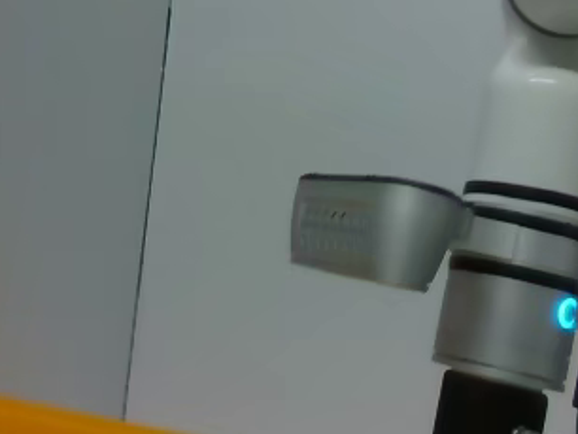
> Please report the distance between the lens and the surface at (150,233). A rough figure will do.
About 41 inches.
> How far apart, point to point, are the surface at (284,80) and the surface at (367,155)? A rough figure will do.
Around 4 inches.
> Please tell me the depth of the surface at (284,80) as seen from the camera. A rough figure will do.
Looks like 40 inches.
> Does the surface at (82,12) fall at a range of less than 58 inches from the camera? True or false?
True.
